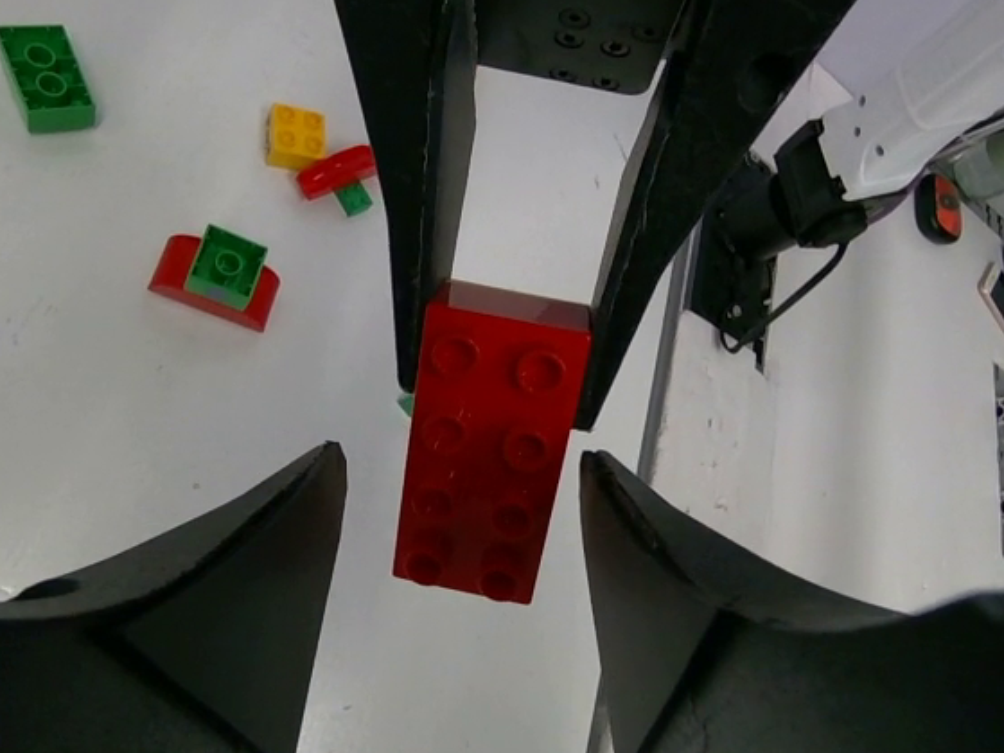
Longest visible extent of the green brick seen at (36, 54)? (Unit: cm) 5.4 cm
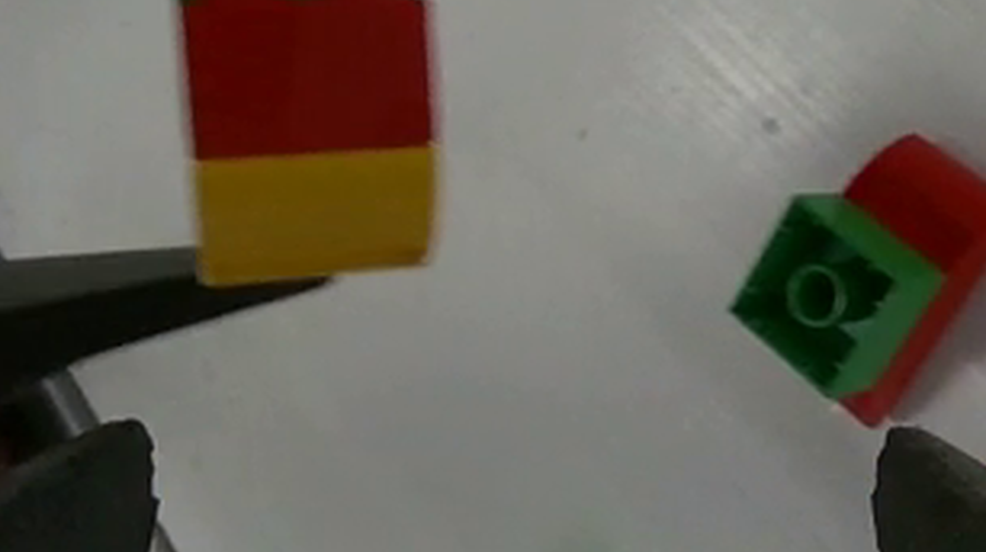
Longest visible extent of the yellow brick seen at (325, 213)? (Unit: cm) 2.9 cm
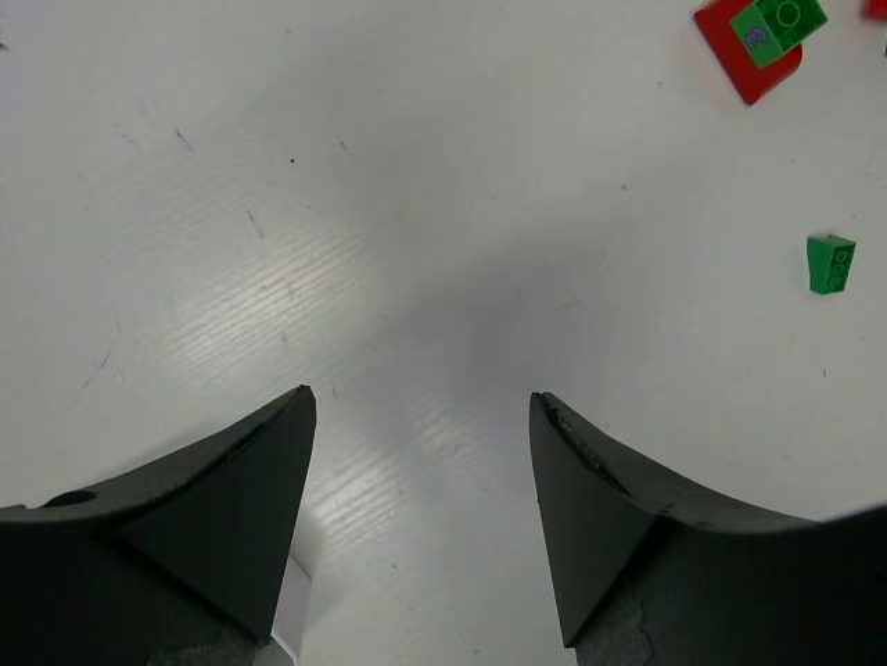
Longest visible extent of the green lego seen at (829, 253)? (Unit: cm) 3.5 cm
